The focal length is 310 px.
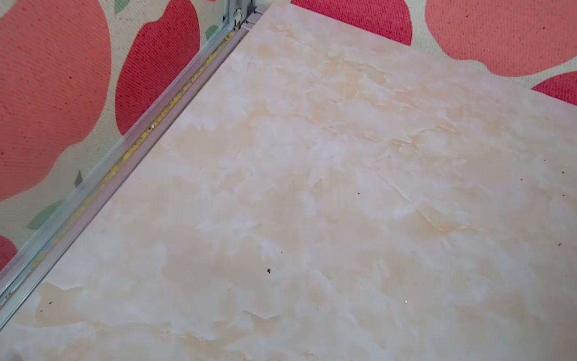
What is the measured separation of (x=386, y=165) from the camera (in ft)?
1.122

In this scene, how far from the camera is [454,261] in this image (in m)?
0.295

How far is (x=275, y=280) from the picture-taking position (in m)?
0.247

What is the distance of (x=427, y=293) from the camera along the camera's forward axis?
0.892ft

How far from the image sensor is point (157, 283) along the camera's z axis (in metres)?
0.223

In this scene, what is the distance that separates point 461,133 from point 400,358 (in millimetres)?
253

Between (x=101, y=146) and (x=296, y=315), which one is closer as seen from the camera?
(x=296, y=315)

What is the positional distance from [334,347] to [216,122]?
0.733ft

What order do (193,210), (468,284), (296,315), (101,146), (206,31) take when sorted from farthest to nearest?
1. (206,31)
2. (101,146)
3. (468,284)
4. (193,210)
5. (296,315)

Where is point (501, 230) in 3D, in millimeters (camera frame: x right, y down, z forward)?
(191, 45, 325)

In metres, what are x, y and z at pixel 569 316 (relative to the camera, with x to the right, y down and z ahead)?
(0.219, 0.103, 0.289)

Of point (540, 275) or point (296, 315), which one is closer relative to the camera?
point (296, 315)

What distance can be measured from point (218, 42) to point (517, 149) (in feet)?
1.301

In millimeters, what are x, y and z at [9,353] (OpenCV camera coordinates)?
(-185, 107, 174)

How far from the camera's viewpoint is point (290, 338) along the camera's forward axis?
0.226 metres

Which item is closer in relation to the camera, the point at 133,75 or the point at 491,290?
the point at 491,290

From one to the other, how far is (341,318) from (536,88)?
41.9 centimetres

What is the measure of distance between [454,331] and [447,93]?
0.276 m

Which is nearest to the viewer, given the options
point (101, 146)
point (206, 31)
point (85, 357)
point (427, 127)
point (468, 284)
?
point (85, 357)

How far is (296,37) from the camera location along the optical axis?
17.34 inches

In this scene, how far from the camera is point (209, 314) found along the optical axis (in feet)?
0.724

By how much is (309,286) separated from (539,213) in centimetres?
24.6

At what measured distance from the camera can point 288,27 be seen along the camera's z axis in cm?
45.0
